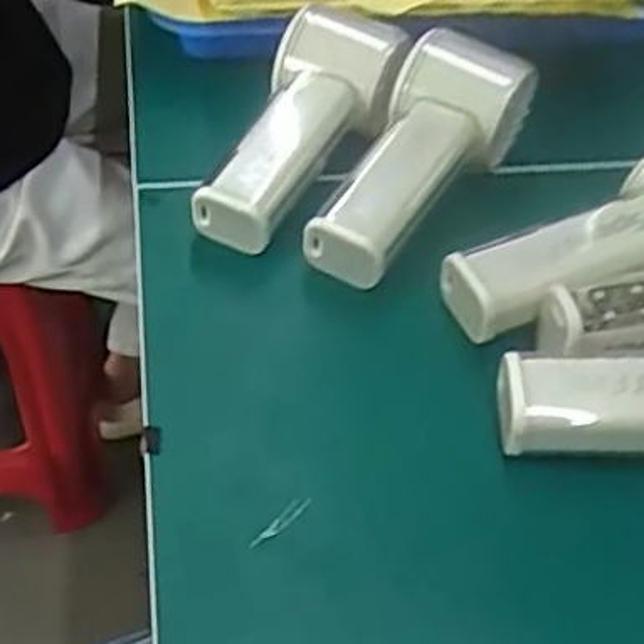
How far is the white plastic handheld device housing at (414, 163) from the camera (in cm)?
47.3
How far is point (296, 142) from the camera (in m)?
0.468
